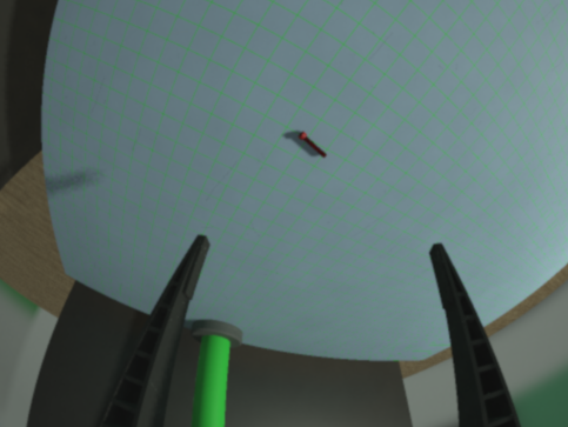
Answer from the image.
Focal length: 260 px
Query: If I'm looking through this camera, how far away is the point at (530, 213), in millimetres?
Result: About 236mm
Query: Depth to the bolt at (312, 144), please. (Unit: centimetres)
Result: About 18.6cm
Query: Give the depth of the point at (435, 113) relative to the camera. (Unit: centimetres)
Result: About 16.6cm
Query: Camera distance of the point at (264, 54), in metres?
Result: About 0.147m
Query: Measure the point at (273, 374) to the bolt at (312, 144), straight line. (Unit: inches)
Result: About 22.0in
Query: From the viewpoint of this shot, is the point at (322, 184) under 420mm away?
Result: Yep
